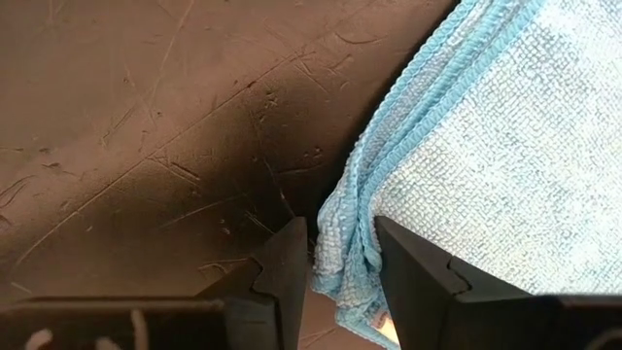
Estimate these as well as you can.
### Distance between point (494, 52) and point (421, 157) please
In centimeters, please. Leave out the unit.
4.1

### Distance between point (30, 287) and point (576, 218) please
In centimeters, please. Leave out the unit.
18.5

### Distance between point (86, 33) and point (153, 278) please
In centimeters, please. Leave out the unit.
7.2

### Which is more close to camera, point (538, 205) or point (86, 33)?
point (86, 33)

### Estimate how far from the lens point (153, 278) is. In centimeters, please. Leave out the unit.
9.6

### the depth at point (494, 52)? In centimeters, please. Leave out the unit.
10.1

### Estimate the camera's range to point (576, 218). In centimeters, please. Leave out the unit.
11.8

